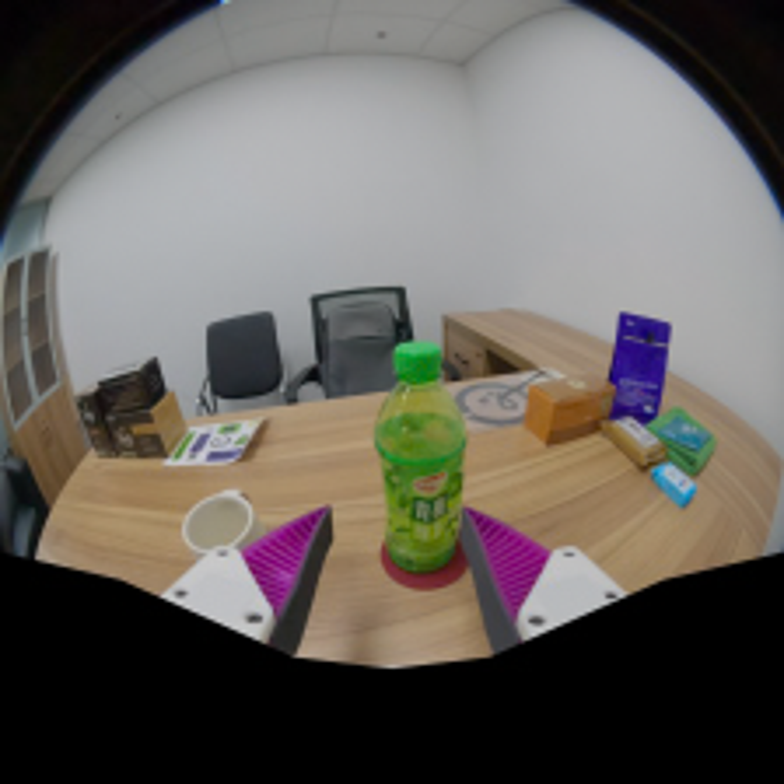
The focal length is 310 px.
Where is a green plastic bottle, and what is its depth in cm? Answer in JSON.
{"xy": [421, 460], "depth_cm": 18.0}
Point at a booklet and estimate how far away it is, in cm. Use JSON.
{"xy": [215, 442], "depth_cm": 47.4}
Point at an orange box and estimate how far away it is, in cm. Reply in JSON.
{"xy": [568, 411], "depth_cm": 39.6}
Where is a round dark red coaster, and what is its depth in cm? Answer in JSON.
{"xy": [425, 579], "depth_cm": 23.9}
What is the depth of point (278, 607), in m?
0.069
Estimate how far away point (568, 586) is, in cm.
6.6
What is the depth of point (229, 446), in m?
0.463
